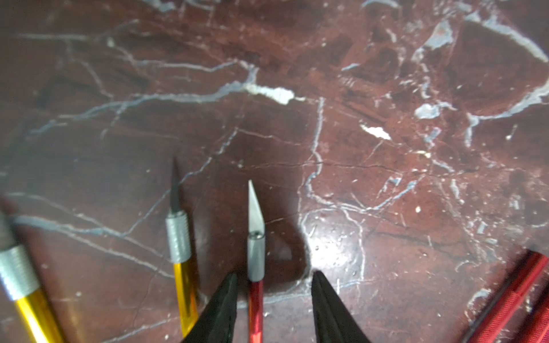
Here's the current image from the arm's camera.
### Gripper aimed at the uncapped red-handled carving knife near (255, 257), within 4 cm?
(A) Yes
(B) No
(A) Yes

